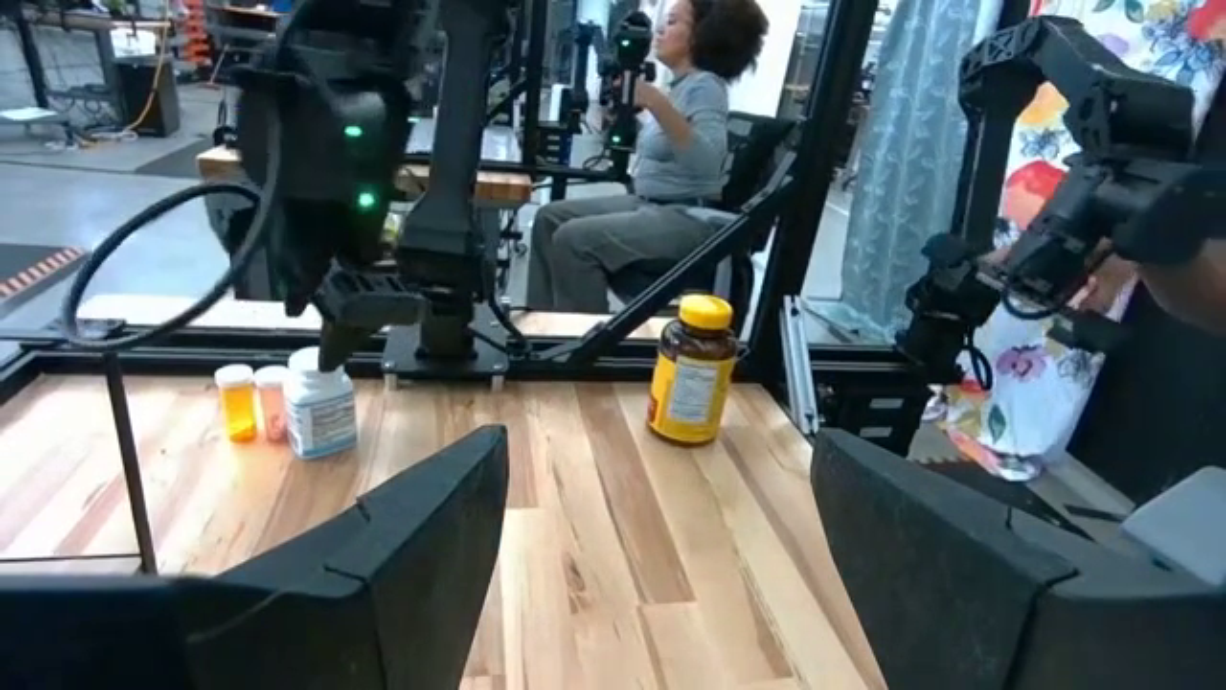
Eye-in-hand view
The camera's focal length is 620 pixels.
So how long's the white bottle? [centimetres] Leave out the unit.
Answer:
9.0
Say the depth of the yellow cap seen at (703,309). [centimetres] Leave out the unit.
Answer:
55.6
